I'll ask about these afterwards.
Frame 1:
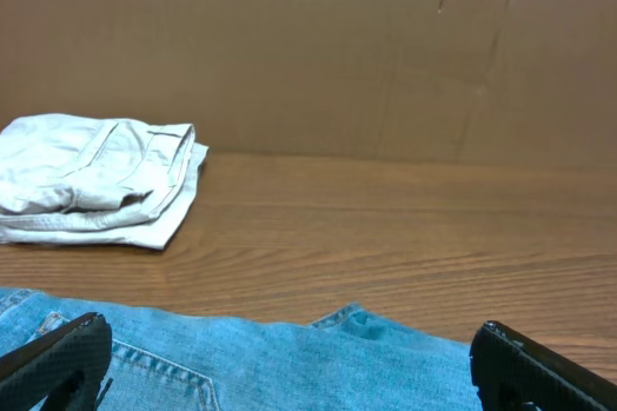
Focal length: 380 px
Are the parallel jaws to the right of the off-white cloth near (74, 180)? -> Yes
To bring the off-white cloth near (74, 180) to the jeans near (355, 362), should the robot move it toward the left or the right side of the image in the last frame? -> Right
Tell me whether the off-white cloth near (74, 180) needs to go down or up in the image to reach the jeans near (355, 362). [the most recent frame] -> Down
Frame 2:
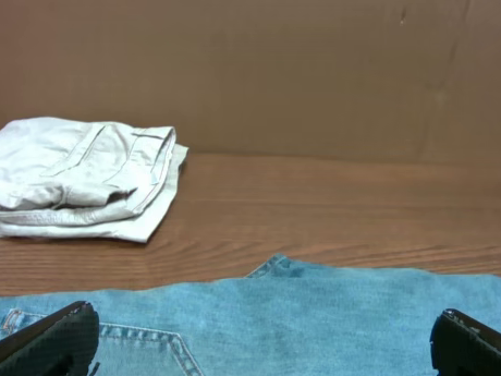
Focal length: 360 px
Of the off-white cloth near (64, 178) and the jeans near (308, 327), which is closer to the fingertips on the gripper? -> The jeans
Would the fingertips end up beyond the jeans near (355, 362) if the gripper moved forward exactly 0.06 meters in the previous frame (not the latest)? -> No
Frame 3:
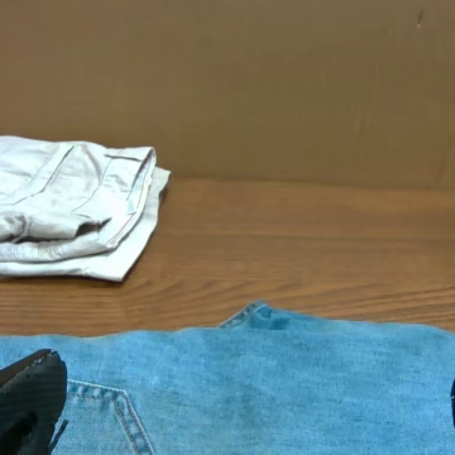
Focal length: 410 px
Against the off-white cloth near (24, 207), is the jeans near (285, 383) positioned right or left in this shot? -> Right
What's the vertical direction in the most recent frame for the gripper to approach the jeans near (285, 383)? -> Down
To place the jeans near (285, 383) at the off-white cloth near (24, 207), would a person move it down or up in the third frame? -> Up
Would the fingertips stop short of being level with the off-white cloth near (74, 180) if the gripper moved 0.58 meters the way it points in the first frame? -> No
